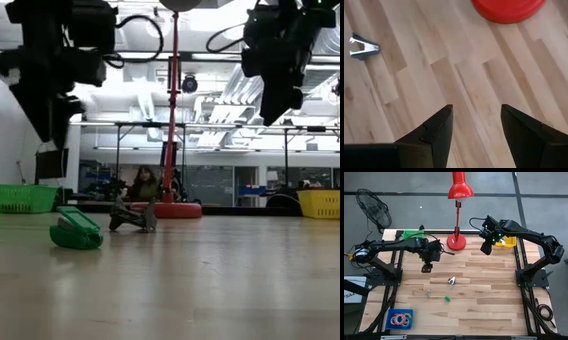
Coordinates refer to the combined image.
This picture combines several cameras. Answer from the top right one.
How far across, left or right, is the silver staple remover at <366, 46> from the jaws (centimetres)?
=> I'd say 21.2 centimetres to the left.
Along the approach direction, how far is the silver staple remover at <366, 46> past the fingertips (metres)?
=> Still 0.216 metres.
